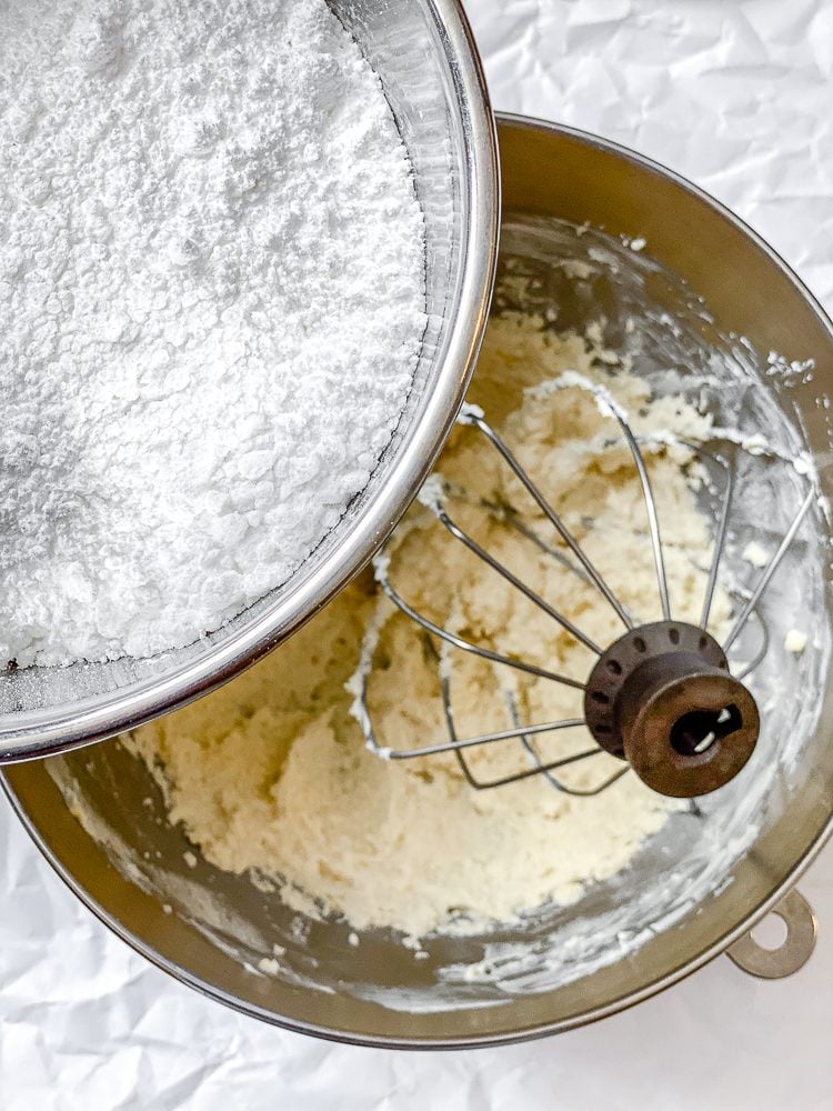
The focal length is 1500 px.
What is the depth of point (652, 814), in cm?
40.9
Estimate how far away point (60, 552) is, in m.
0.325
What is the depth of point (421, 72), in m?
0.326
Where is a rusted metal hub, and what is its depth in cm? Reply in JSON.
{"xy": [671, 708], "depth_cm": 32.8}
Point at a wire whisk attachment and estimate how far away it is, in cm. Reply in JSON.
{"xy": [629, 673], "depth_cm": 35.0}
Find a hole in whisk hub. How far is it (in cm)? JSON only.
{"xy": [704, 729], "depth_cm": 34.3}
